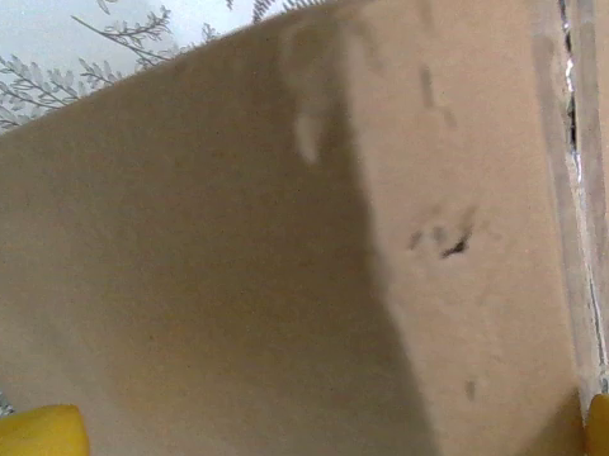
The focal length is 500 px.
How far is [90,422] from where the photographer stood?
0.13 metres

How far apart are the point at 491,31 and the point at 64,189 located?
0.07 meters

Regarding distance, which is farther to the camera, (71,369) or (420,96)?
(71,369)

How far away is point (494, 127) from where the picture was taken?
63mm

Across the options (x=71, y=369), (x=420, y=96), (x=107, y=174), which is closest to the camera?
(x=420, y=96)

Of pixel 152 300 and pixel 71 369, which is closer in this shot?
pixel 152 300

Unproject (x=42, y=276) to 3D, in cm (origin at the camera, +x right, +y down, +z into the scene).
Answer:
(-5.5, 1.0, 10.4)

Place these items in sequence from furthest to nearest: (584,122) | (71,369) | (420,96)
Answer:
(71,369), (584,122), (420,96)

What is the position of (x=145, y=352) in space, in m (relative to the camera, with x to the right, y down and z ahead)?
(-0.030, 0.023, 0.093)

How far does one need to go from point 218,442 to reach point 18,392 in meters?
0.10

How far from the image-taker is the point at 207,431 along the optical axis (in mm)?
93

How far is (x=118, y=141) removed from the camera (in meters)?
0.07

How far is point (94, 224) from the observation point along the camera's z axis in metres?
0.08

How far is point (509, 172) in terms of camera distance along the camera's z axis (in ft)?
0.22

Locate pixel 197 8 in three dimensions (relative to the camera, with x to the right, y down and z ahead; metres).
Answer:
(-0.049, -0.101, 0.231)

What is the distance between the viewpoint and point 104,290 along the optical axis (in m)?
0.09

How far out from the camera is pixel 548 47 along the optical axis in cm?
7.6

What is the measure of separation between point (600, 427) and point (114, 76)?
7.80 inches

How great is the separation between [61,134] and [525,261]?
73mm

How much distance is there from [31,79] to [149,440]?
5.32 inches

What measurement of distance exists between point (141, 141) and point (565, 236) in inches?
2.79

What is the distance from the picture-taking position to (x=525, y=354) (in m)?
0.07
